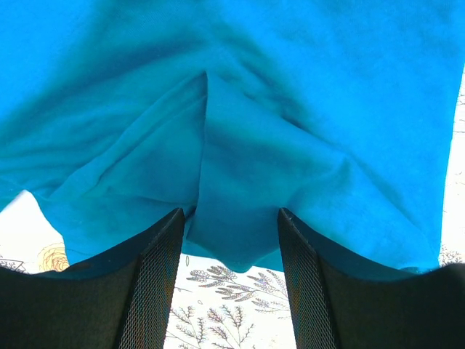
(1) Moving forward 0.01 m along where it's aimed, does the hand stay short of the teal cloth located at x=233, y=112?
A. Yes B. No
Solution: A.
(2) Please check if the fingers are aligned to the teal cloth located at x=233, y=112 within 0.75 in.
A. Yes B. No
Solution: B.
